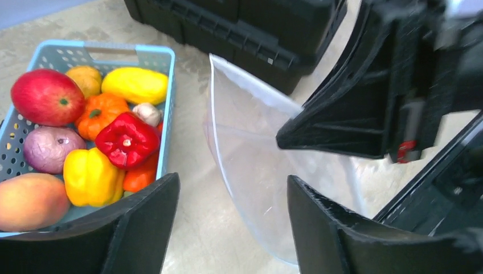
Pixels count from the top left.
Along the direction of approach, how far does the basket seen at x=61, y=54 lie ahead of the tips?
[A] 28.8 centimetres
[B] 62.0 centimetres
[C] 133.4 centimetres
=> [A] 28.8 centimetres
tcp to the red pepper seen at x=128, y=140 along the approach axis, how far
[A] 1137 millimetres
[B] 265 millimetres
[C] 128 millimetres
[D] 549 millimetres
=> [C] 128 millimetres
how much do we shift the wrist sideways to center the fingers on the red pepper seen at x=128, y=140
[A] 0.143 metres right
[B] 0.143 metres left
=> [B] 0.143 metres left
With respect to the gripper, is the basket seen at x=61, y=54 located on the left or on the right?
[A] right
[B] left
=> [B] left
